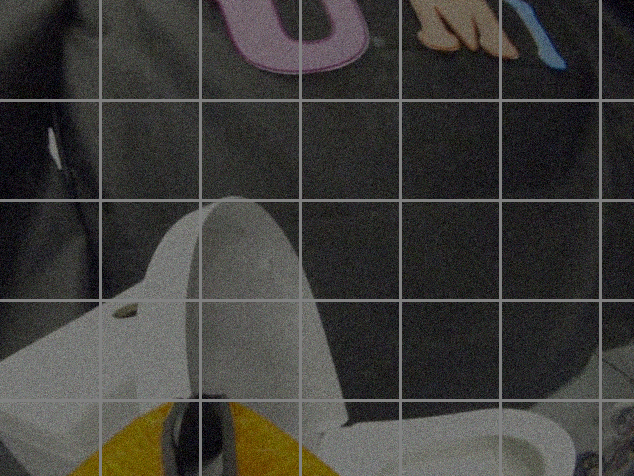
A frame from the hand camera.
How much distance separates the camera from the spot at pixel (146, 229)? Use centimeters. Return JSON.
{"result_cm": 58.0}
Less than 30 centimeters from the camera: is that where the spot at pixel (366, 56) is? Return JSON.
{"result": false}
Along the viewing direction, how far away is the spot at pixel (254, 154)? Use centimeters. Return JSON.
{"result_cm": 61.4}
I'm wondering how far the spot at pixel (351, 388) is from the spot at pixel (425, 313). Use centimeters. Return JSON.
{"result_cm": 24.4}
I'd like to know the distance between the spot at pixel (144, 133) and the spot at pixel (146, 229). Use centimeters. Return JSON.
{"result_cm": 20.6}
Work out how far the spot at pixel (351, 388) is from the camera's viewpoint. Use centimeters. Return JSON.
{"result_cm": 71.0}
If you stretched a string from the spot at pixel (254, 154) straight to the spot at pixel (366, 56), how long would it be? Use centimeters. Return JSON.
{"result_cm": 33.5}
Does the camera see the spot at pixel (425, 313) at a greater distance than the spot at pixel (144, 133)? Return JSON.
{"result": true}
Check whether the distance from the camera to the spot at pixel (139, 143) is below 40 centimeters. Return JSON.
{"result": false}
